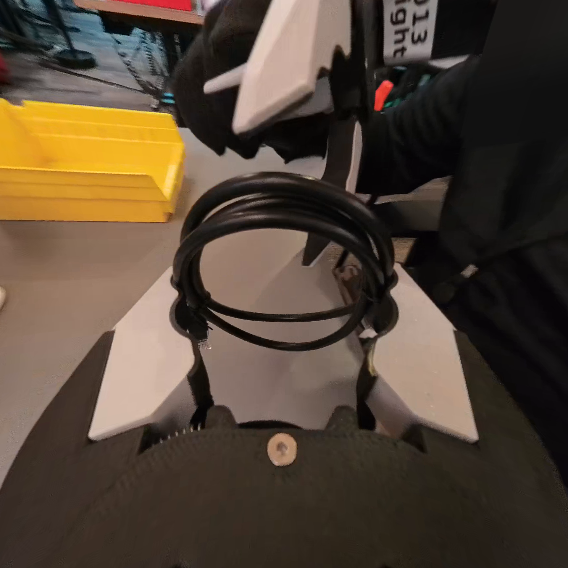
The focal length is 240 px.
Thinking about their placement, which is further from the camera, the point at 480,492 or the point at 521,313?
the point at 521,313

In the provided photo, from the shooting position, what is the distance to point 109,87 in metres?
2.438

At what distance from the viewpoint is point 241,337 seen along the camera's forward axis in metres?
0.168

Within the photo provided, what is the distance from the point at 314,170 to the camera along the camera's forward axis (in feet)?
0.473

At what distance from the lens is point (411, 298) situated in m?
0.098

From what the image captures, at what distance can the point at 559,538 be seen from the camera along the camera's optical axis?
4.1 centimetres

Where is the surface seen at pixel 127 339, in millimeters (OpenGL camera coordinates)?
(-52, -19, -80)

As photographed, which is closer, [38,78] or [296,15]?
[296,15]

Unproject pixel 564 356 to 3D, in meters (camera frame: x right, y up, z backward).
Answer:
(0.259, -0.067, -0.220)

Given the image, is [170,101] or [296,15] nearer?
[296,15]

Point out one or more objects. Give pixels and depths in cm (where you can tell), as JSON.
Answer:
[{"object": "coiled black cable", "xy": [282, 196]}, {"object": "black sleeve", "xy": [507, 215], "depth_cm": 26.1}, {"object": "grey table", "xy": [61, 276], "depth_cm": 34.6}]

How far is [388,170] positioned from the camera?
1.217 ft

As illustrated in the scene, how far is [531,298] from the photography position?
241mm

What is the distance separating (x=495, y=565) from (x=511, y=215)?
13.03 inches

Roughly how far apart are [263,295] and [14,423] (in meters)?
0.302

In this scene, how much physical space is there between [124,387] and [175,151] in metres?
0.543

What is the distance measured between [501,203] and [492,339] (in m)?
0.151

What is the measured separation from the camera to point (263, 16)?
92 mm
